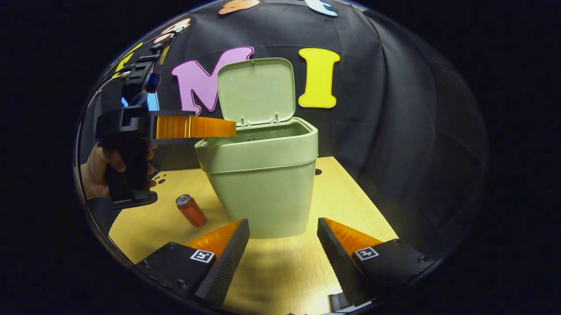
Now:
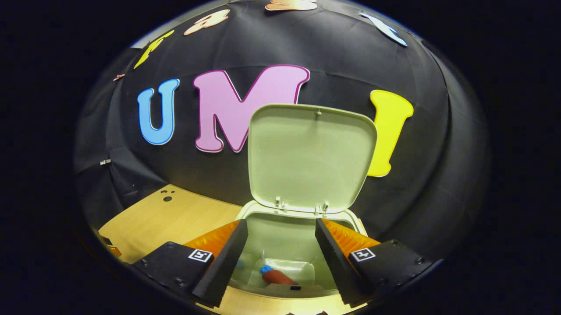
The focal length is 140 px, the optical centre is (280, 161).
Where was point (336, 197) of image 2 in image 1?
[282, 109]
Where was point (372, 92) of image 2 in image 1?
[300, 50]
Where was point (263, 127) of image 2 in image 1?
[226, 76]
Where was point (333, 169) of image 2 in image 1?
[271, 89]
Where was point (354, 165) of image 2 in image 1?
[285, 84]
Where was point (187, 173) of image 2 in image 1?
[174, 149]
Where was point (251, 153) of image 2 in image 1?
[221, 92]
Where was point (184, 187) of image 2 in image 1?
[174, 168]
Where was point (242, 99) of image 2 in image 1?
[210, 74]
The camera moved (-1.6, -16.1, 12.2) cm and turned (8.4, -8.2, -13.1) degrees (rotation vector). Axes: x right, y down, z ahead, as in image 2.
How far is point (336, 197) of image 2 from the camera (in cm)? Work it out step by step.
Same point in image 1: (282, 109)
Lens distortion: too large to triangulate
Depth by eye ≈ 21.7 cm
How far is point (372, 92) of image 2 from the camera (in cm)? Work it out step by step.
Same point in image 1: (300, 50)
Lens distortion: too large to triangulate
Depth by eye ≈ 26.3 cm
